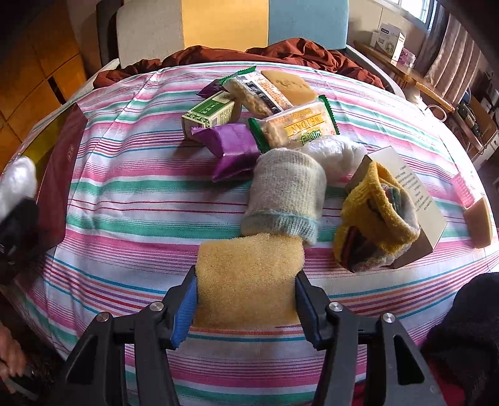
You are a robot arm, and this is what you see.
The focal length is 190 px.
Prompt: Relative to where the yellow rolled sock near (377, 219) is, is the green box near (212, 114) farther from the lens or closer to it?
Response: farther

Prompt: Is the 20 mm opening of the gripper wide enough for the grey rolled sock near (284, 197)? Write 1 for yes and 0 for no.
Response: 0

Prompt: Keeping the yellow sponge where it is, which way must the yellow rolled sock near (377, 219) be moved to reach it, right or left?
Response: left

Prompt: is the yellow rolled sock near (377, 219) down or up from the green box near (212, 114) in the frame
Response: down

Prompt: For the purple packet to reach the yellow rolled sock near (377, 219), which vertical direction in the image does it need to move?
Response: down

